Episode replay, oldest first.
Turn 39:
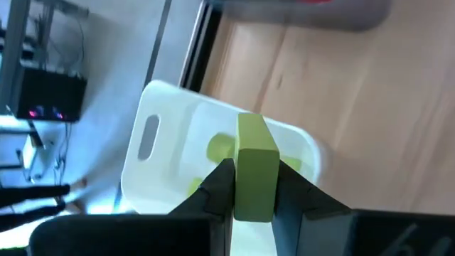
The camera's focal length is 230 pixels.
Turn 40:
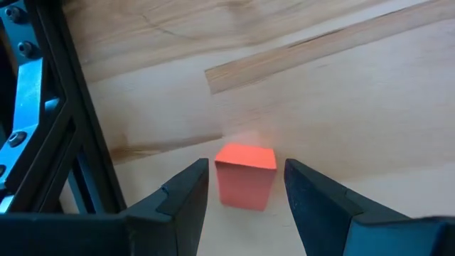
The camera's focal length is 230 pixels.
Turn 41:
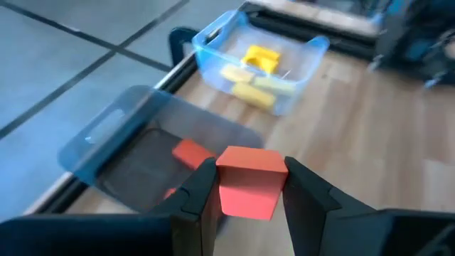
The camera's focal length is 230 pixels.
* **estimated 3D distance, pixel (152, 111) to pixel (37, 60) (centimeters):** 209.6
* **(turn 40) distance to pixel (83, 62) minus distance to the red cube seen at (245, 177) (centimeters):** 3.4
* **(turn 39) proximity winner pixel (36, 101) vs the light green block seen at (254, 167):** light green block seen at (254, 167)
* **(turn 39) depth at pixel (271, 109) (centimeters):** 24.8
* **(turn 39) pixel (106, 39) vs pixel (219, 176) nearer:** pixel (219, 176)
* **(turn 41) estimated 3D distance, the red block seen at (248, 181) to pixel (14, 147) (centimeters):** 175.6
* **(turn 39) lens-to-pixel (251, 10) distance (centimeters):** 26.8
